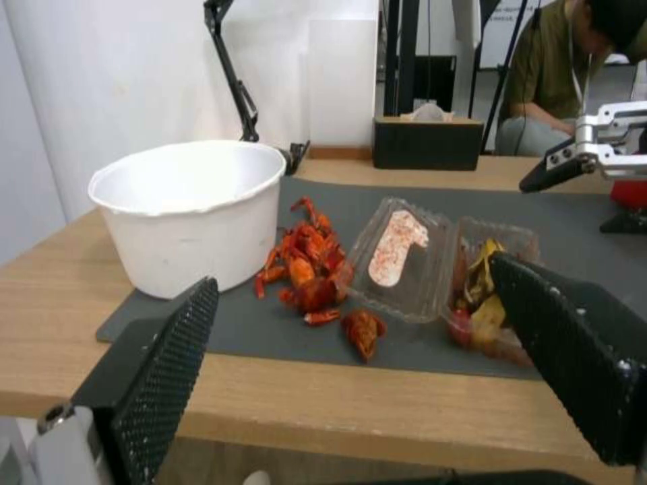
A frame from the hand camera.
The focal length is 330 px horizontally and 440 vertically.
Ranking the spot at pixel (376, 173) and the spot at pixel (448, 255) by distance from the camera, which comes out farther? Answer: the spot at pixel (376, 173)
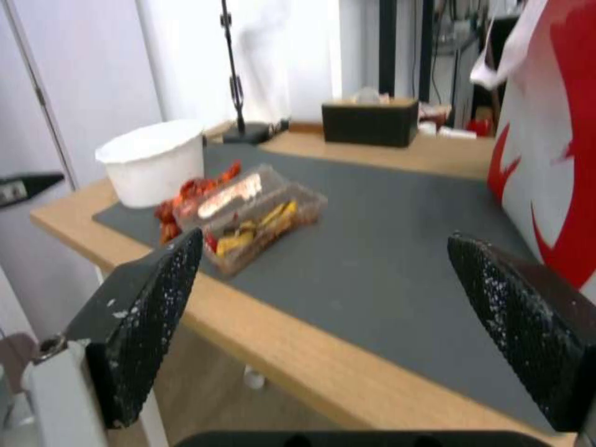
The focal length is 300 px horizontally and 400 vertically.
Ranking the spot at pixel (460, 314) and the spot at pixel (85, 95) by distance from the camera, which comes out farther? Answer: the spot at pixel (85, 95)
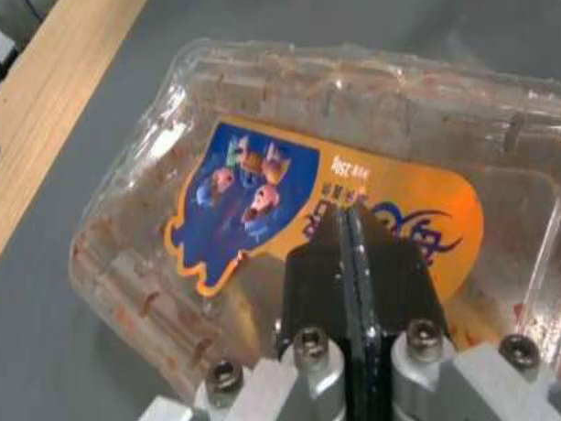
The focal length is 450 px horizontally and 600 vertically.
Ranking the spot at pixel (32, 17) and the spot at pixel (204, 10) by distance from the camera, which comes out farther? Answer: the spot at pixel (32, 17)
